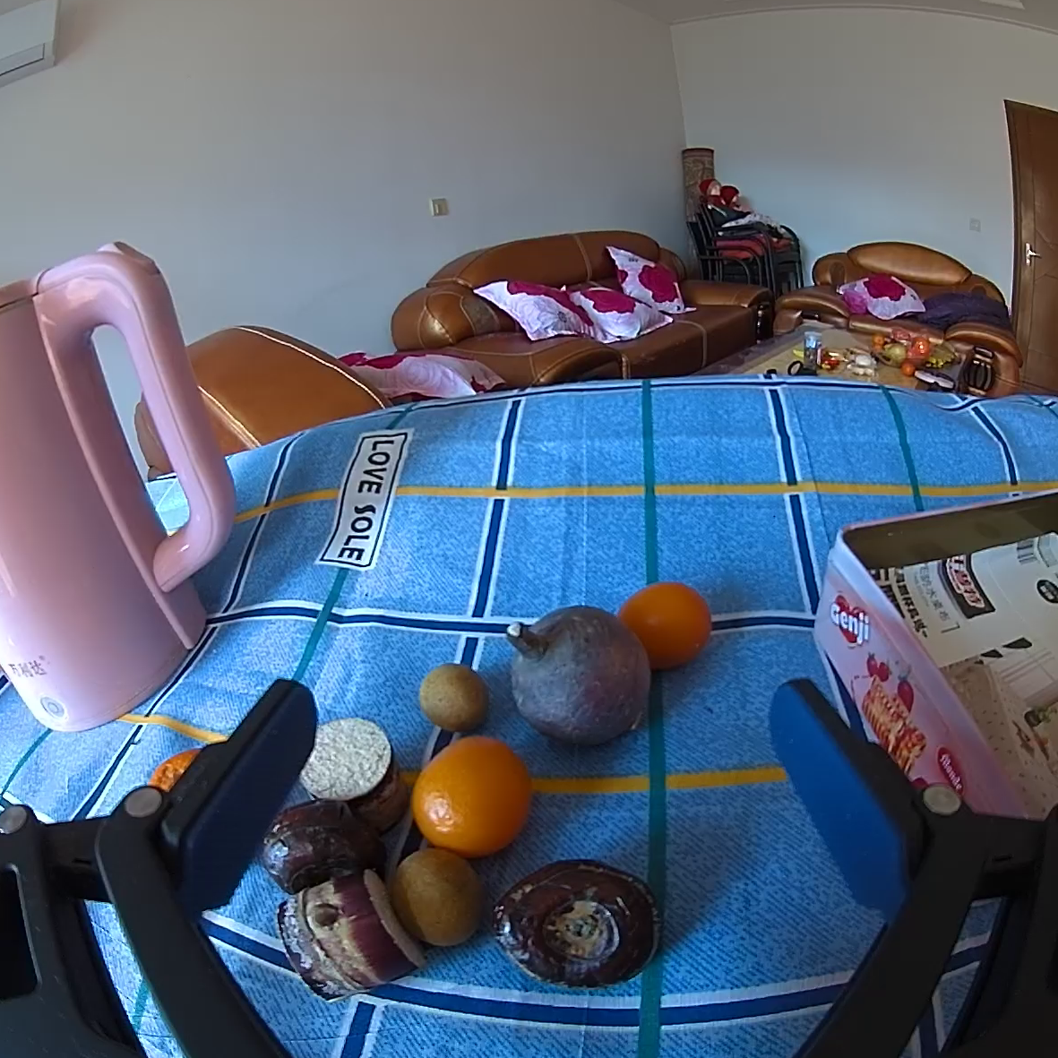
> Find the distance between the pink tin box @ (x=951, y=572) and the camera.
21.2 centimeters
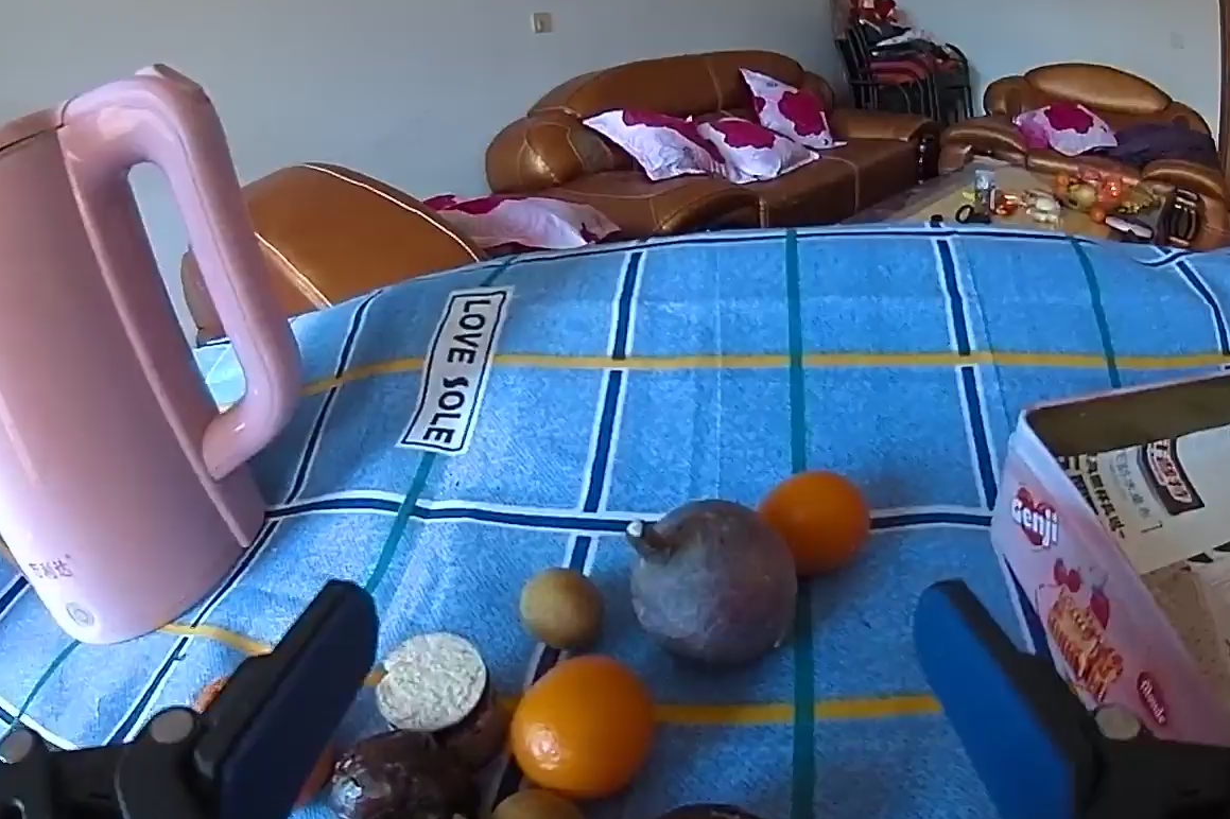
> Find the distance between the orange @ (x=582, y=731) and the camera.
13.9 centimeters
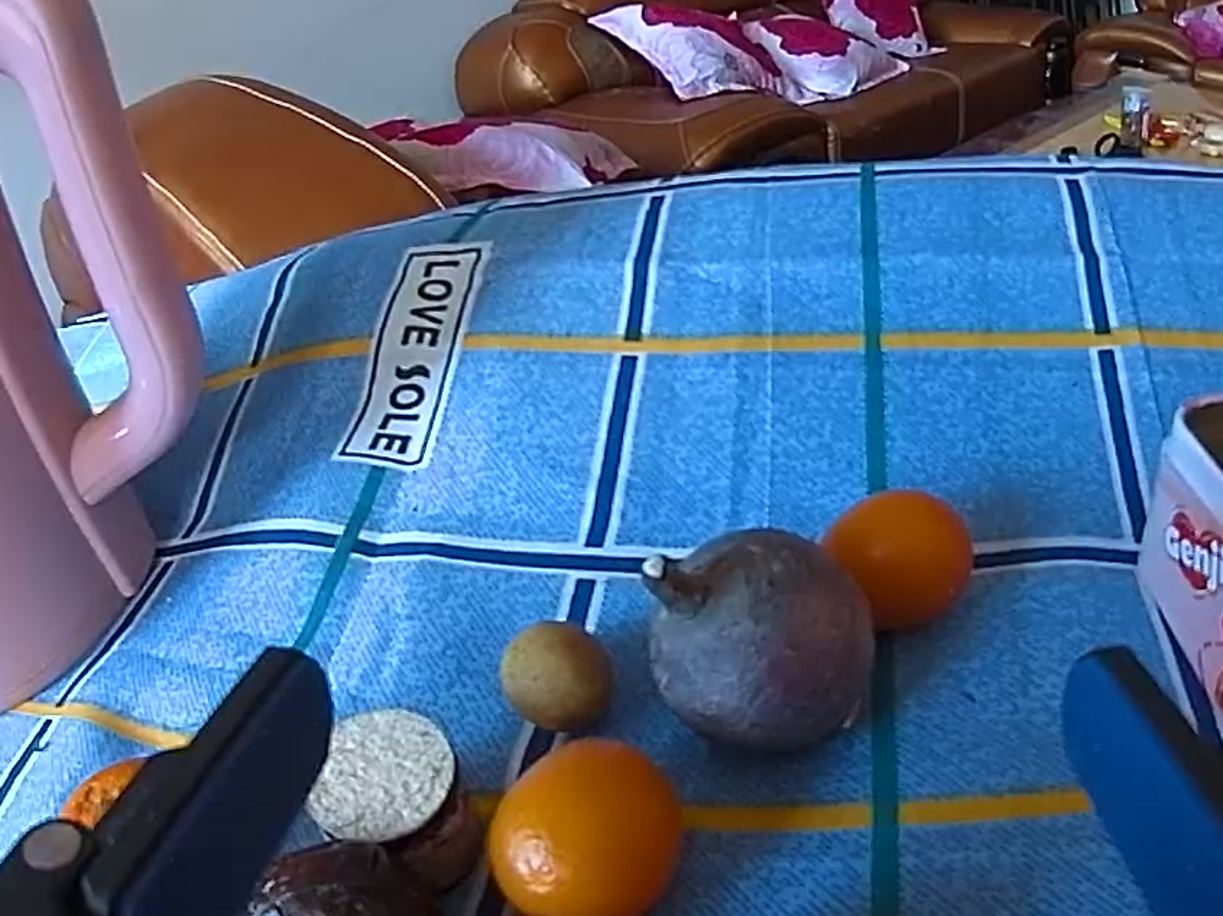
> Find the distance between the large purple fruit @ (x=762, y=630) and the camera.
16.5 centimeters
